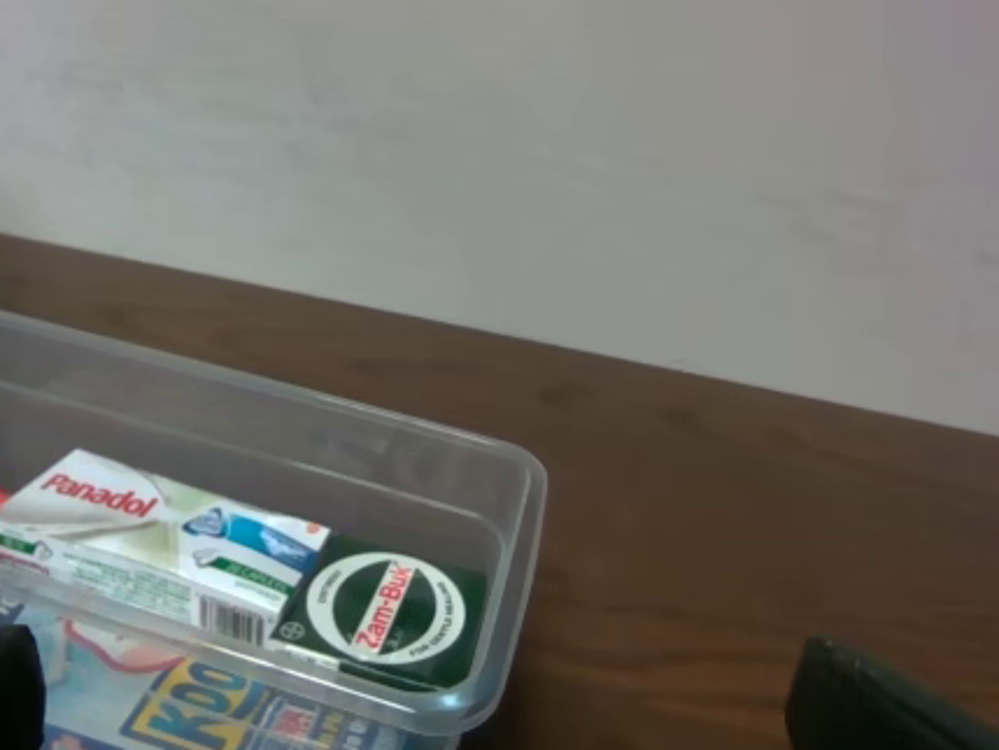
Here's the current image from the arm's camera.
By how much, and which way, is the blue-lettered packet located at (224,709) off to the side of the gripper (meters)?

0.054 meters left

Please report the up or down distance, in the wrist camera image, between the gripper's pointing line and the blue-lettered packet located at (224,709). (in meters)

0.093 meters down

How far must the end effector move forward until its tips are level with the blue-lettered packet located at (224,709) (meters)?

approx. 0.088 meters

